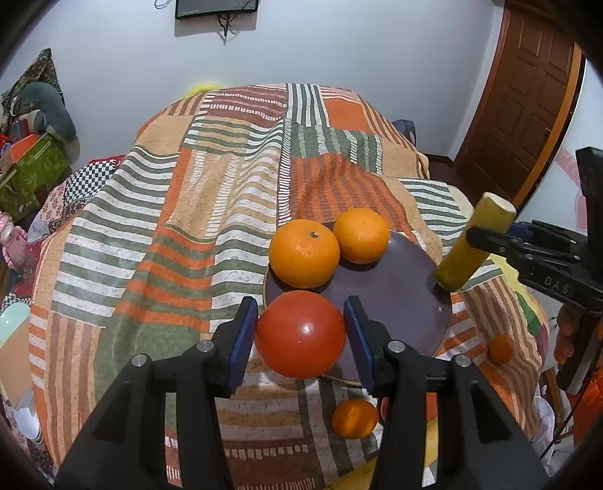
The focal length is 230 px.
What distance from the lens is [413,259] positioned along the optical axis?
0.252m

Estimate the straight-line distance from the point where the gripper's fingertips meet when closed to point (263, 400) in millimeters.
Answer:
96

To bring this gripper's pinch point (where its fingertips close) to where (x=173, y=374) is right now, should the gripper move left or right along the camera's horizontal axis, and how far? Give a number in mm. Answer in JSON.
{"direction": "left", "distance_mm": 45}

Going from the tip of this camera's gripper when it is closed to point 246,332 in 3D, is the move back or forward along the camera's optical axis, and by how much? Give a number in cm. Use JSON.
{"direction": "back", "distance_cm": 4.1}

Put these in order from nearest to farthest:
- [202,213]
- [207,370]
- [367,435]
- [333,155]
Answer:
1. [207,370]
2. [367,435]
3. [202,213]
4. [333,155]

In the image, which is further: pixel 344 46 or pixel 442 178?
pixel 442 178

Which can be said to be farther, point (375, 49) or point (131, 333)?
point (375, 49)

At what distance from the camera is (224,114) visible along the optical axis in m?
0.399

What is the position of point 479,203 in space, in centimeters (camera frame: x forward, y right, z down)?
(15.3, 15.1, -3.4)

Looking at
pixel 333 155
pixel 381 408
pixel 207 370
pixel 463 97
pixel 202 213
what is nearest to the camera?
pixel 207 370

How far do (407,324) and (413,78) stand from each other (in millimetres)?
1700

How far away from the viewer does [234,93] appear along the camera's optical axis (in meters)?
0.456

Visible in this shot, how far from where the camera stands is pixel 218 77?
0.926 meters

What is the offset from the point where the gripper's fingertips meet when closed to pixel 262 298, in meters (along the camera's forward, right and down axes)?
(0.077, -0.036, 0.016)

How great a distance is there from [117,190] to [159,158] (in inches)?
4.05

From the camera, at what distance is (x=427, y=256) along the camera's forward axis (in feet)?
0.812

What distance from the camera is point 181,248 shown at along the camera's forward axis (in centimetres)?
23.5

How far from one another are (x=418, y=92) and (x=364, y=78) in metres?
0.486

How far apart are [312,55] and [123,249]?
51.55 inches

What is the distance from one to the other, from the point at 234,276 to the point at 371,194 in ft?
0.784

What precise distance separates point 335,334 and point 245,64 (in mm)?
1311

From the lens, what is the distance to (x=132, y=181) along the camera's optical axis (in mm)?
268

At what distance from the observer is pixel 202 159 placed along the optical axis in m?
0.349

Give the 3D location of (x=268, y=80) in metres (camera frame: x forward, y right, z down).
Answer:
(1.030, -0.185, -0.887)

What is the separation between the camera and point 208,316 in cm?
20.0

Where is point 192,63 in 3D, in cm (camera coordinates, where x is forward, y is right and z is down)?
(81.2, -56.1, -91.0)

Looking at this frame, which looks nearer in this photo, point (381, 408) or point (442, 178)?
point (381, 408)
